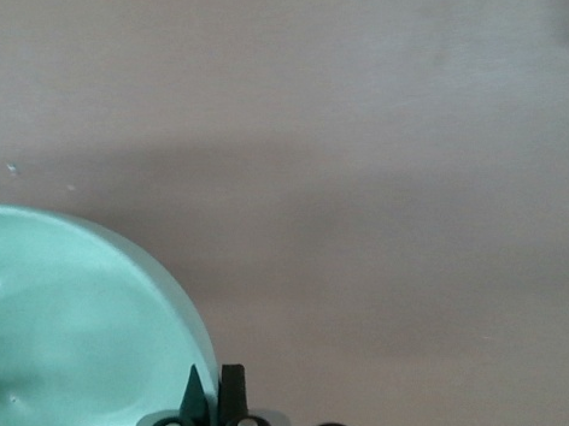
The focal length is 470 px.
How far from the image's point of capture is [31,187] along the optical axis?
33.8 centimetres

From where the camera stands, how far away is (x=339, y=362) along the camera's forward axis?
357mm

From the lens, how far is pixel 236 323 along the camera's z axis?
0.354 metres

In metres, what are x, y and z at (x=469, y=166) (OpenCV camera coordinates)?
(0.124, -0.031, 0.324)

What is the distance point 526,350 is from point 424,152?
16.4 centimetres

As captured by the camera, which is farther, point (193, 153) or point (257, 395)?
point (257, 395)

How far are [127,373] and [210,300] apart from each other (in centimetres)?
17.0

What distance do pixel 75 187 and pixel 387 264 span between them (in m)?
0.236

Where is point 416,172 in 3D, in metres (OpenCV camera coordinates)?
(0.089, -0.027, 0.326)

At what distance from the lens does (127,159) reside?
13.06 inches

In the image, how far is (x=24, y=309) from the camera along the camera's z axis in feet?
0.571

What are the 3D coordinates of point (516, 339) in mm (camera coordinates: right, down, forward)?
(167, 92, 346)

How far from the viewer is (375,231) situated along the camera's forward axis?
0.335 m

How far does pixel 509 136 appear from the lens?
1.047ft

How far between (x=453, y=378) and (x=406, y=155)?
17.1 centimetres

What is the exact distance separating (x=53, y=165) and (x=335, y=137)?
20.7 centimetres

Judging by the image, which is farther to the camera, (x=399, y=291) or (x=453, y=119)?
(x=399, y=291)

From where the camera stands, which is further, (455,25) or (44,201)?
(44,201)

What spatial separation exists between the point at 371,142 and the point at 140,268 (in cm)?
21.9

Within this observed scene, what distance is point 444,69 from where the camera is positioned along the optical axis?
31.2 centimetres

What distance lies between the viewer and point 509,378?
13.87 inches

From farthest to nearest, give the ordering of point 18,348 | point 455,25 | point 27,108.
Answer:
point 27,108
point 455,25
point 18,348

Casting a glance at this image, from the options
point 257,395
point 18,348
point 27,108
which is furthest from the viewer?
point 257,395
